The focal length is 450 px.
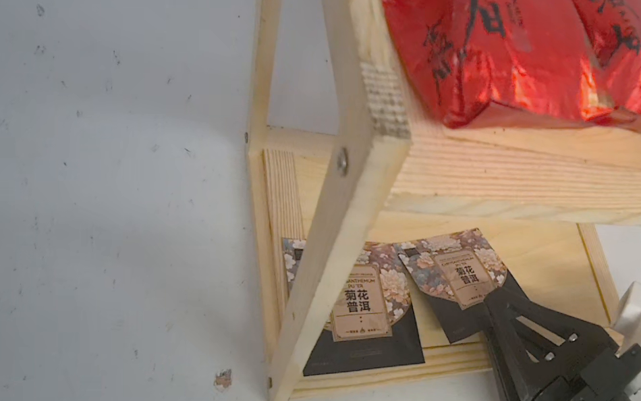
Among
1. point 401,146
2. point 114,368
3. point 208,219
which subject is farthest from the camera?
point 208,219

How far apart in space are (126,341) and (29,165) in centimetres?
11.4

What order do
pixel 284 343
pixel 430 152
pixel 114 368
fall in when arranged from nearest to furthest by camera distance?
pixel 430 152 → pixel 284 343 → pixel 114 368

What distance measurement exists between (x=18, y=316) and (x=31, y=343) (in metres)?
0.016

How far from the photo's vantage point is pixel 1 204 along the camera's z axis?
1.080 feet

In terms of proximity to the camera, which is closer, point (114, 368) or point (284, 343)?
point (284, 343)

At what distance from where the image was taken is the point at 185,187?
0.357 m

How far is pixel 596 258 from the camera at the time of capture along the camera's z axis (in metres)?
0.380

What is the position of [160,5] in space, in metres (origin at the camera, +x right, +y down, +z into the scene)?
(-0.106, -0.131, 0.437)

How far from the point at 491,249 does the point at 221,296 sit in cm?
20.6

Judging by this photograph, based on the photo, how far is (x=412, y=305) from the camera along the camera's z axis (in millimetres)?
330

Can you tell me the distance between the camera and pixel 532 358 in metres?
0.255

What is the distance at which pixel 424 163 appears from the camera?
0.125 m

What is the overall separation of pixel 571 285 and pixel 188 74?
13.49 inches

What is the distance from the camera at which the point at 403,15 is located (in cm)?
14.3

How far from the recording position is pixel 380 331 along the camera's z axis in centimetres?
30.9

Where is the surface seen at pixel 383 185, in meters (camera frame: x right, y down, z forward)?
(0.016, -0.003, 0.116)

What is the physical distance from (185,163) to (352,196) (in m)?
0.264

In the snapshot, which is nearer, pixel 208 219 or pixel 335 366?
pixel 335 366

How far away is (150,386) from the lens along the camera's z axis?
0.941 feet

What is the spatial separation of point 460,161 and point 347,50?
0.039m

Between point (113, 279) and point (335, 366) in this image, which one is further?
point (113, 279)

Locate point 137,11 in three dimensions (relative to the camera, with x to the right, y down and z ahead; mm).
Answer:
(-119, -122, 428)
